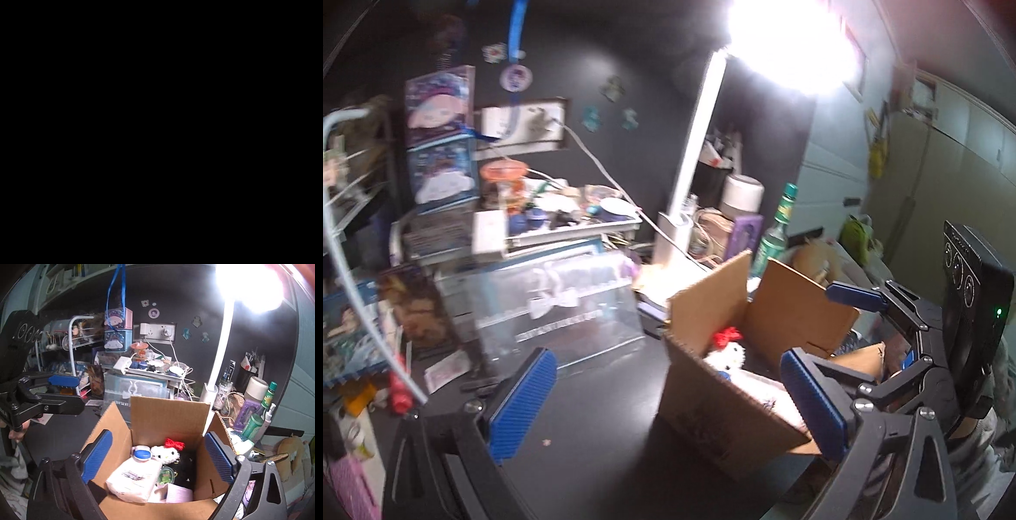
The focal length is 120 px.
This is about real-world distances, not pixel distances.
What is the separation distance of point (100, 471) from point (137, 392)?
0.284 metres

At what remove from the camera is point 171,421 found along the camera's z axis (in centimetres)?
22.3

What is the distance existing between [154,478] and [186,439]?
0.109 metres

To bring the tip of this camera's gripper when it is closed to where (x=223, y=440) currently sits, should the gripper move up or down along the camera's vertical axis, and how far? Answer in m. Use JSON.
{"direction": "down", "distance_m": 0.024}

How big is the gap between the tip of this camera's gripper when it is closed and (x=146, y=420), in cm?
9.7

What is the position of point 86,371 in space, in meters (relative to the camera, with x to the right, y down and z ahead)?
(-0.308, -0.116, 0.454)

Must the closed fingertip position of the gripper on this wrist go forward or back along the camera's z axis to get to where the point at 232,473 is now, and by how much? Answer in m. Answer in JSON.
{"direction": "back", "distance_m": 0.072}

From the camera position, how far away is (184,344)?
47.6 centimetres

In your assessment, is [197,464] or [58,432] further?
[58,432]

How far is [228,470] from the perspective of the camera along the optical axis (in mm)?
62

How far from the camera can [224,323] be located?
25.7 centimetres

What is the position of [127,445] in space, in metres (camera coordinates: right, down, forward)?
(-0.057, 0.092, 0.220)

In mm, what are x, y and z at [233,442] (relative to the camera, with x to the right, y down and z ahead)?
(209, 122, 268)

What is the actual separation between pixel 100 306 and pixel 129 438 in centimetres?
61.0

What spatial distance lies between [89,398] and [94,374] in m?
0.116

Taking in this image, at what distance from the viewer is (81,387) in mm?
448

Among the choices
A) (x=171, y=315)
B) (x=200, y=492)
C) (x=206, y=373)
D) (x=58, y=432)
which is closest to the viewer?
(x=200, y=492)

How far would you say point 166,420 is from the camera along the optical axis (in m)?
0.223

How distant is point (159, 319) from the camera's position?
0.448 m

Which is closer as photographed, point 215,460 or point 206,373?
point 215,460

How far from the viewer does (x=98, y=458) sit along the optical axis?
80 millimetres

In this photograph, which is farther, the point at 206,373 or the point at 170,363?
the point at 206,373

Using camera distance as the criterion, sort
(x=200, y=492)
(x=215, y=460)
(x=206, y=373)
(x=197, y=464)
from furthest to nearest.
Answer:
(x=206, y=373) > (x=197, y=464) > (x=200, y=492) > (x=215, y=460)

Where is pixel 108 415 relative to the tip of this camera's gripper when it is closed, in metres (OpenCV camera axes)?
(-0.075, -0.011, 0.041)

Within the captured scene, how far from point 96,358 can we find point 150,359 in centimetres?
23.2

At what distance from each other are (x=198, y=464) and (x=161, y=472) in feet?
0.263

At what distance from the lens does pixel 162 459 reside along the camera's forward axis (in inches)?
8.36
